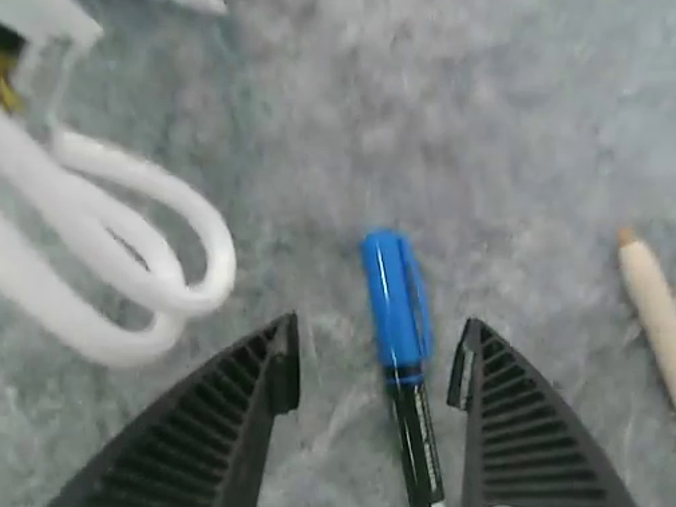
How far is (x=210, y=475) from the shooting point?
0.090m

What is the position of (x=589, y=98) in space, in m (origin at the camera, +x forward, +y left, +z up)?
(0.204, -0.086, 0.053)

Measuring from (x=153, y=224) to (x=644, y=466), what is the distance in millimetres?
168

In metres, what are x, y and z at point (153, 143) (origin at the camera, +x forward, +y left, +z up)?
(0.192, 0.058, 0.035)

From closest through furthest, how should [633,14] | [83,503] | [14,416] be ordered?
1. [83,503]
2. [14,416]
3. [633,14]

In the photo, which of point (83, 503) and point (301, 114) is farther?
point (301, 114)

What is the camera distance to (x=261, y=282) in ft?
0.614

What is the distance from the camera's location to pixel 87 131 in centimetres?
19.1

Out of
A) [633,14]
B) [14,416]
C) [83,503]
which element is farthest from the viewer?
[633,14]

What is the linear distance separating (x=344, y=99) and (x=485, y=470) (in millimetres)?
140

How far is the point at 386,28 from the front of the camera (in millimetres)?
206

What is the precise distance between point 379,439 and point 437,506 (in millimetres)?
24

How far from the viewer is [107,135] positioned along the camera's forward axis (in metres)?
0.191

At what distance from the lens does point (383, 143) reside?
0.198 m

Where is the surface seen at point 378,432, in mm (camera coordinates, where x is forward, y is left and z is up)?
(182, -12, -54)

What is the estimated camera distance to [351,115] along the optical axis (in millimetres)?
200

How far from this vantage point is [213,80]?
0.650ft

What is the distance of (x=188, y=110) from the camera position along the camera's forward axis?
0.195 m

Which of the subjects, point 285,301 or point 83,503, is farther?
point 285,301

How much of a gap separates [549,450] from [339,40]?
0.509ft

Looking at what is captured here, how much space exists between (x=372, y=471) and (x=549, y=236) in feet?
0.303

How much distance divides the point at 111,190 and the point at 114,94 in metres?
0.032
